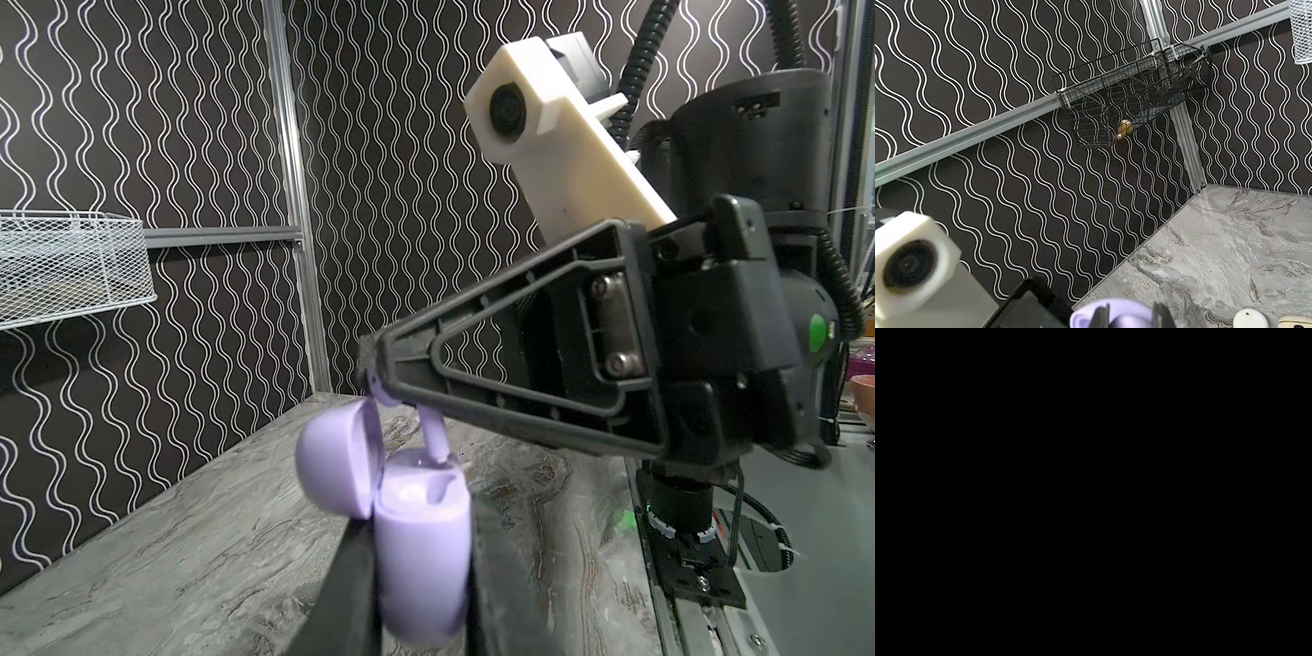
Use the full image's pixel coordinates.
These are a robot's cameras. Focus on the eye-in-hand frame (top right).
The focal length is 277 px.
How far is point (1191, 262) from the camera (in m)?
0.589
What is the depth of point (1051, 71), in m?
0.603
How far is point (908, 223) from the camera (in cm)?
12.2
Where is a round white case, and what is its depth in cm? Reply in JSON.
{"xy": [1251, 325], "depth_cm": 40.5}
